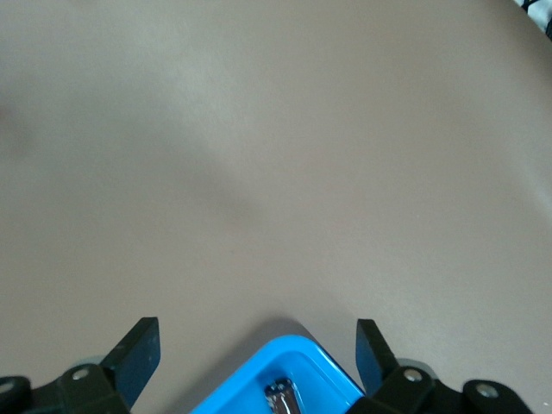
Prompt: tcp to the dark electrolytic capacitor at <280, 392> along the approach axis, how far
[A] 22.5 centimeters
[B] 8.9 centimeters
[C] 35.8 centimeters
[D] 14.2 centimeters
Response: D

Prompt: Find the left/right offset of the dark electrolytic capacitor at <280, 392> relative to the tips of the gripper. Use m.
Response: Right by 0.012 meters

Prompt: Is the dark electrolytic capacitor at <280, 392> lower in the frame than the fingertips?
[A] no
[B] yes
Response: B

